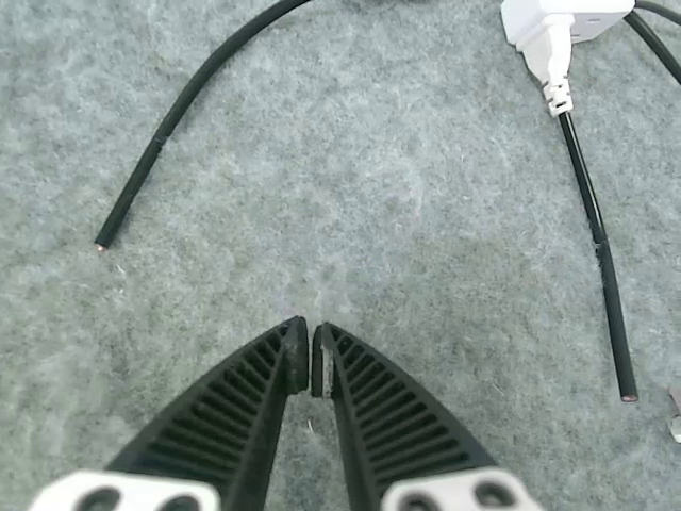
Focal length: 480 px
Input: Find the difference in distance from the camera, the spot at pixel x=624, y=216 versus the spot at pixel x=110, y=407. I need it in cm. Use a full sentence.
Output: From the viewpoint, the spot at pixel x=624, y=216 is farther than the spot at pixel x=110, y=407 by approximately 8.0 cm.
Input: Okay, how far behind the spot at pixel x=397, y=464 does the spot at pixel x=22, y=402 sit, in cm? Use a full sentence.
Output: Seen from the camera, the spot at pixel x=22, y=402 lies further off than the spot at pixel x=397, y=464 by about 4.4 cm.
Input: Compute the depth of the spot at pixel x=336, y=334 in camera coordinates. I need it in cm. Use a full sentence.
Output: The distance between the lens and the spot at pixel x=336, y=334 is 12.8 cm.
Input: Looking at this photo, what's the depth of the spot at pixel x=238, y=155, in cm? Use a full sentence.
Output: The estimated depth of the spot at pixel x=238, y=155 from the camera is 16.4 cm.
